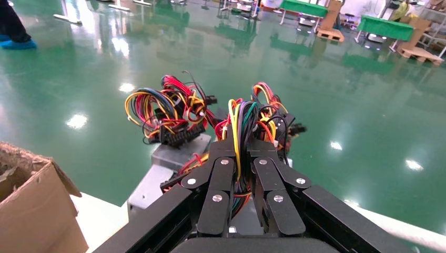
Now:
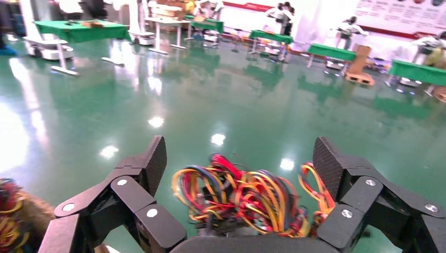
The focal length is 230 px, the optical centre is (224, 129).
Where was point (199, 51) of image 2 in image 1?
[166, 8]
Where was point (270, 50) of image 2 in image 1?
[242, 6]
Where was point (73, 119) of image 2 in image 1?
[30, 85]
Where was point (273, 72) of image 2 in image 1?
[245, 30]
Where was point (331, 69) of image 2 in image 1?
[303, 26]
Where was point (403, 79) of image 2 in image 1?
[370, 35]
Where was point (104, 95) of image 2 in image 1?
[63, 58]
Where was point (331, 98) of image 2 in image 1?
[303, 56]
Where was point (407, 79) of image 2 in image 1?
[374, 35]
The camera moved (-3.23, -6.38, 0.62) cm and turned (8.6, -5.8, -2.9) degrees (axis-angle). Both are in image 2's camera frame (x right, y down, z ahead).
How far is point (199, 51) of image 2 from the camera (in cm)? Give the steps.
In image 1: (166, 8)
Lens distortion: small
With the camera's turn undone = (166, 8) rotated by (-8.6, 5.8, 2.9) degrees = (198, 49)
Shift in y = 49 - 51 = -2 px, too small to triangulate
Depth ~ 566.8 cm
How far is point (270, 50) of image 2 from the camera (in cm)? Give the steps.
In image 1: (242, 6)
Lens distortion: small
With the camera's turn undone = (242, 6) rotated by (-8.6, 5.8, 2.9) degrees = (269, 48)
Shift in y = 48 - 50 = -2 px, too small to triangulate
Depth ~ 683.0 cm
